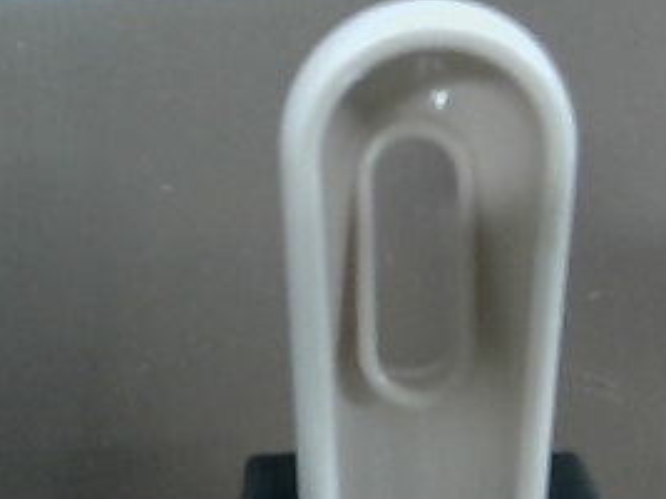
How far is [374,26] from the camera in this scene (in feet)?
0.43

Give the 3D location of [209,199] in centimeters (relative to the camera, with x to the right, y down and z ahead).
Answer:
(-2.3, -0.9, 21.6)

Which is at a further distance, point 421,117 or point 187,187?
point 187,187

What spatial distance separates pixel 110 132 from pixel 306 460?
0.10m

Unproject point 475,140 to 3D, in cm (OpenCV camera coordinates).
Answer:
(1.7, -1.3, 14.1)

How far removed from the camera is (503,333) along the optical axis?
0.447ft

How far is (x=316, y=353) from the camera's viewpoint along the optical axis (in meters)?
0.13

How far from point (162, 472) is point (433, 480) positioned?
91 mm

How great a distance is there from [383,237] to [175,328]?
0.142 ft

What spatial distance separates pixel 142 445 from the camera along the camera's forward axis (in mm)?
221

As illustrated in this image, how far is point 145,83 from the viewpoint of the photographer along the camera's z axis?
0.21 metres

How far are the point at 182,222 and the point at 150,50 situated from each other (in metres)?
0.03

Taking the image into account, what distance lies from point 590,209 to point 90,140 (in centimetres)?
9.4

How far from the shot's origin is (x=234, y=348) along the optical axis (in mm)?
219

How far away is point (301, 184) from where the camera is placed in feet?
0.41

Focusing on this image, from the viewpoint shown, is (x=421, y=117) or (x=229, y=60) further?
(x=229, y=60)

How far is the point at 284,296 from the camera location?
21.9 centimetres

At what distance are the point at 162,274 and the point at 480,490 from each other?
93 millimetres

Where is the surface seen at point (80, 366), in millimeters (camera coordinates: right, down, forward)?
(-47, 22, 219)

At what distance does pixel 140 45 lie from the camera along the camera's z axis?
212 millimetres
